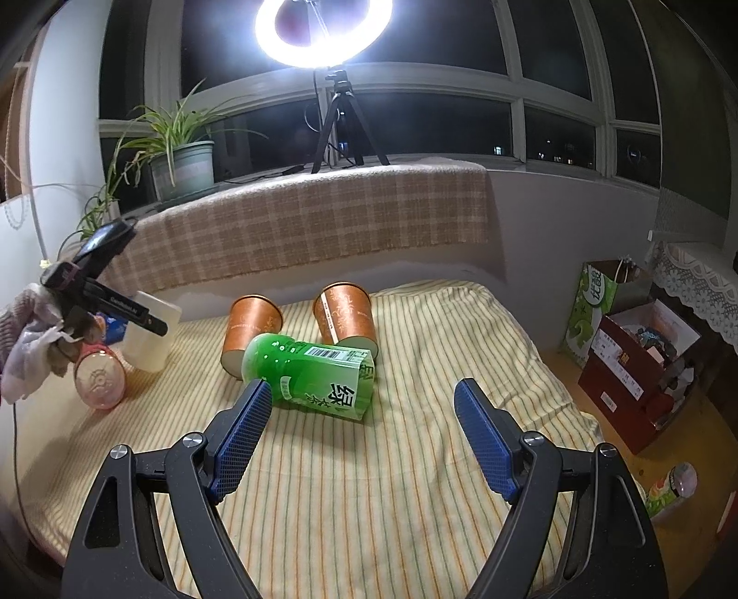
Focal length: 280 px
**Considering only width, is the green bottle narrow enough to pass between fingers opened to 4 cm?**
no

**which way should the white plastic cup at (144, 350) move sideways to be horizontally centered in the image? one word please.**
right

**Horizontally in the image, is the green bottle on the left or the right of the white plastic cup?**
right

